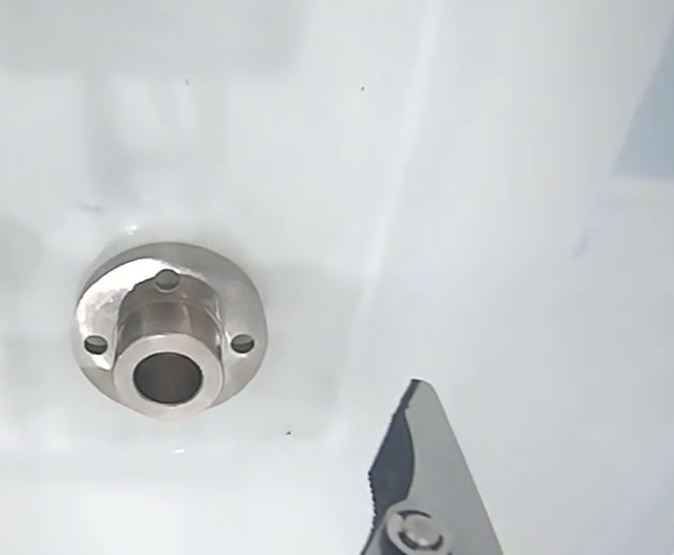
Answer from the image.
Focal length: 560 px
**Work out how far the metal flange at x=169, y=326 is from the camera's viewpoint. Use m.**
0.134m from the camera.

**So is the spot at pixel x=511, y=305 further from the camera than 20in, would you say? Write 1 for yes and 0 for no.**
0

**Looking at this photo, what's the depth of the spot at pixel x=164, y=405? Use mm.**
Somewhere near 146mm.

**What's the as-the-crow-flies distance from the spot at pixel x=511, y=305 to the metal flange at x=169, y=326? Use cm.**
My estimate is 10.1cm.

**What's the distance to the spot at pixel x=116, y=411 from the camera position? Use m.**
Maybe 0.170m.

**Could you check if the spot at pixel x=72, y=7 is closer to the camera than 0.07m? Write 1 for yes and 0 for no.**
0

